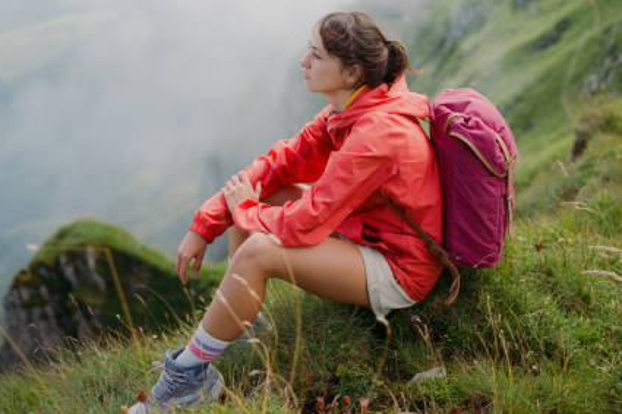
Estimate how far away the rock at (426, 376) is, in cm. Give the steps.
Endpoints: (408, 381), (446, 371)
Physical span ≈ 31.2 cm
Apparent span = √((446 - 408)² + (381 - 371)²) = 39 px
Focal length ≈ 500 px
Distance from the camera = focal length · physical span / apparent span = 500 · 31.2 / 39 = 400.0 cm
